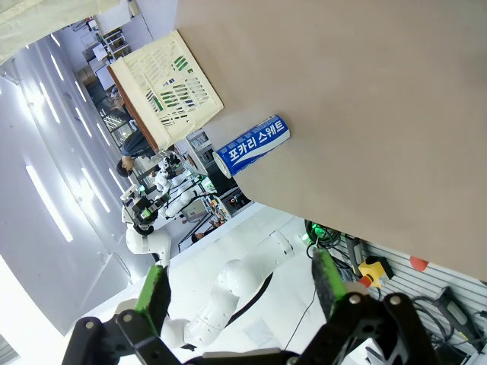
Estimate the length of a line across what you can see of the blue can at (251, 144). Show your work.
Real span ≈ 4.8 cm
Endpoints: (244, 133), (259, 156)
Apparent span = √((259 − 244)² + (156 − 133)²) = 27 px
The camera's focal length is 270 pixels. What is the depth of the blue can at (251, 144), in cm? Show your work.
Distance = focal length × real span / apparent span = 270 × 4.8 / 27 = 48.0 cm
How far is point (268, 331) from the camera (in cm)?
217.8
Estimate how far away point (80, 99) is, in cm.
573.0
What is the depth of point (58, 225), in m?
3.02
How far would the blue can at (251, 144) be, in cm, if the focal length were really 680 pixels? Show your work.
Distance = focal length × real span / apparent span = 680 × 4.8 / 27 = 120.9 cm
